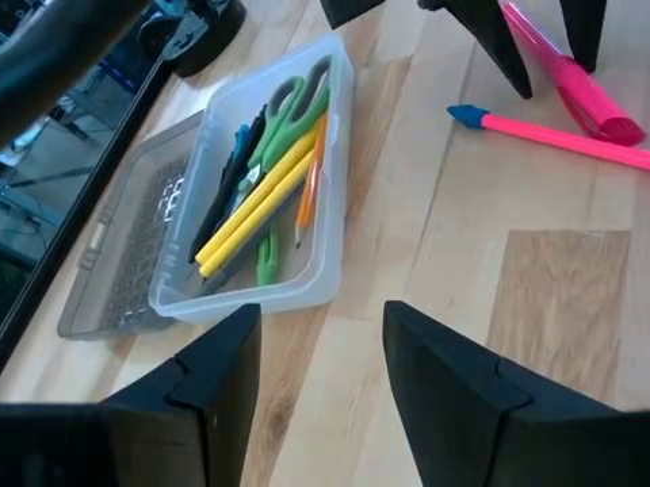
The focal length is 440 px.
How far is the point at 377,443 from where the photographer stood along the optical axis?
7.87 inches

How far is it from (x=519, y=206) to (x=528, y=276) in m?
0.04

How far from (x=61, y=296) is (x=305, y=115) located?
34.5 cm

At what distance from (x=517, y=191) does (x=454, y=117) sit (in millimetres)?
63

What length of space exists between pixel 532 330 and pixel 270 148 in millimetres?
207

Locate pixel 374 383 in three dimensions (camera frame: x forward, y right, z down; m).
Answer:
(0.215, 0.023, 0.068)

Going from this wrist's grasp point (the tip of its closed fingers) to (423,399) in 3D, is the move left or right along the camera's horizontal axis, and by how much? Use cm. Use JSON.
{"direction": "right", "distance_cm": 1.8}

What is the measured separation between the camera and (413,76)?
0.31m

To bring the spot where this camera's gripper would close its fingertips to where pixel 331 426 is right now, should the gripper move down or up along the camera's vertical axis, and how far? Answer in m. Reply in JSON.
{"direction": "down", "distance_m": 0.070}

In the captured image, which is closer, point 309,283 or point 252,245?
point 309,283

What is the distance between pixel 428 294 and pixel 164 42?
62.3 centimetres

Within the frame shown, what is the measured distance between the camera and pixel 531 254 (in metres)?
0.21

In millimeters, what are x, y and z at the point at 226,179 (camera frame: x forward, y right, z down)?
(330, -75, -49)

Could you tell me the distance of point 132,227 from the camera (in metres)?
0.42

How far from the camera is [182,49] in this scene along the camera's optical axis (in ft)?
1.80

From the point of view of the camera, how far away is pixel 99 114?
3.54 metres

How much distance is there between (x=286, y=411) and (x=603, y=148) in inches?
7.82

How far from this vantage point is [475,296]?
210mm

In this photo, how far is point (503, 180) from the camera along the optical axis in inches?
9.15

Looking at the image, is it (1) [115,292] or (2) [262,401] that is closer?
(2) [262,401]

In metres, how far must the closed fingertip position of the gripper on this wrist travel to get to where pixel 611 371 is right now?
0.12

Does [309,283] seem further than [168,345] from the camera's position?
No

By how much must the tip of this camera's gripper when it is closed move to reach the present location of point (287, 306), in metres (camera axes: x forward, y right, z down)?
(0.135, -0.021, 0.015)

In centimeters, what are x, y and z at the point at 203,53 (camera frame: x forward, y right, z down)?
(54.0, -15.3, -23.9)

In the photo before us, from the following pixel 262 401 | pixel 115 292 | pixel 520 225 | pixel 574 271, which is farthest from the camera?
pixel 115 292

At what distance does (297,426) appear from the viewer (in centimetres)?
22.5

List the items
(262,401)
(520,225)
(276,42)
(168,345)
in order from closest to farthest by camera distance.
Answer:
(520,225)
(262,401)
(168,345)
(276,42)
